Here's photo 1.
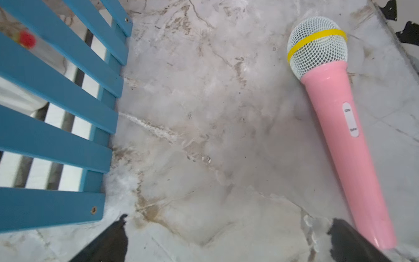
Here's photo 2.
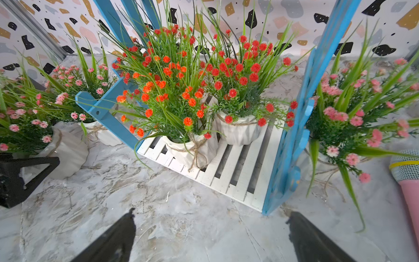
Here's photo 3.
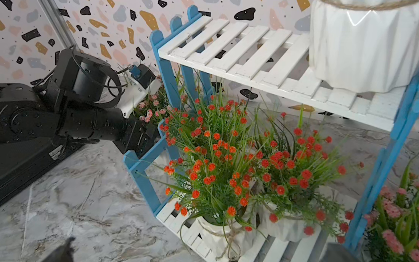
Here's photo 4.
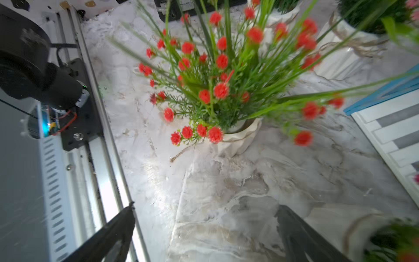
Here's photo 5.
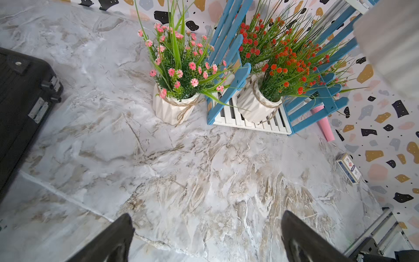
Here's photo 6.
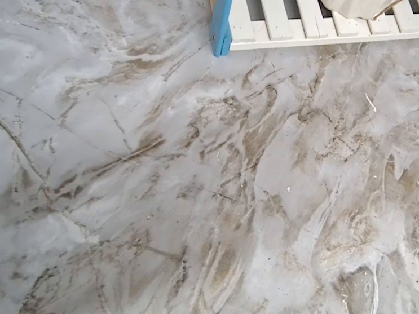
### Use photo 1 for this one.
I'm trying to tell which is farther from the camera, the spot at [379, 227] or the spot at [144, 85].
spot at [144, 85]

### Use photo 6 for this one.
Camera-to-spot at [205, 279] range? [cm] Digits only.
25.8

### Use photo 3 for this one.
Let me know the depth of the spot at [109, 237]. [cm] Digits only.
47.7

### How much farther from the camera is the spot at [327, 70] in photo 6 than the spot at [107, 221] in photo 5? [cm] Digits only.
9.4

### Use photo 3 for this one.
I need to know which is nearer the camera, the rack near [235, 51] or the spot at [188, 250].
rack near [235, 51]

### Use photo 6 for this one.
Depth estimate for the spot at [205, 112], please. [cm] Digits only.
29.6

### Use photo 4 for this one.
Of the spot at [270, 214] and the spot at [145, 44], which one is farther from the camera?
spot at [145, 44]

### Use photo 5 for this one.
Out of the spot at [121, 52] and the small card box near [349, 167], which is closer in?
spot at [121, 52]

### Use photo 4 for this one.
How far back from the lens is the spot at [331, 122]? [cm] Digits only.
24.0

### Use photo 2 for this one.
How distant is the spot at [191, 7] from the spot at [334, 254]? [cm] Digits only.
52.9

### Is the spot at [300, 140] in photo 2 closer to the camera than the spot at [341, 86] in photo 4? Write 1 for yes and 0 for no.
1

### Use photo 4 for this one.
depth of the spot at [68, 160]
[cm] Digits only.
25.6

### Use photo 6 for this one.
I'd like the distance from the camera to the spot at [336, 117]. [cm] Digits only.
30.4

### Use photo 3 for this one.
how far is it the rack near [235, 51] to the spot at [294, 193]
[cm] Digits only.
17.1

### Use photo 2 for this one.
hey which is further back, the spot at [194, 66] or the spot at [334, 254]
spot at [194, 66]

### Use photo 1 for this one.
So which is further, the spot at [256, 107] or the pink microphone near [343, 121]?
spot at [256, 107]

